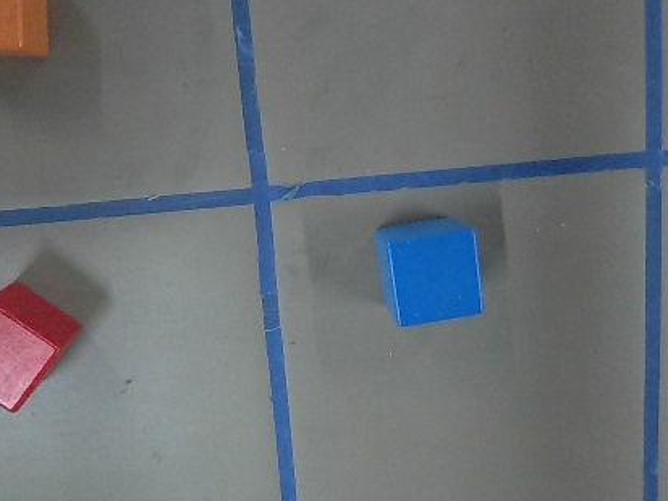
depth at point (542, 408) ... 48.6 cm
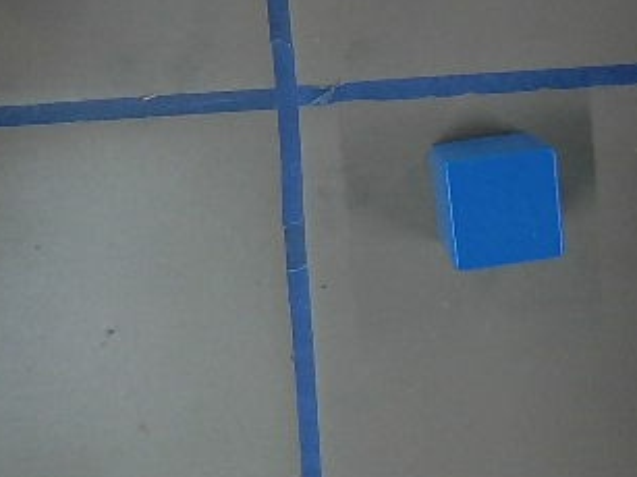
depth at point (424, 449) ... 49.3 cm
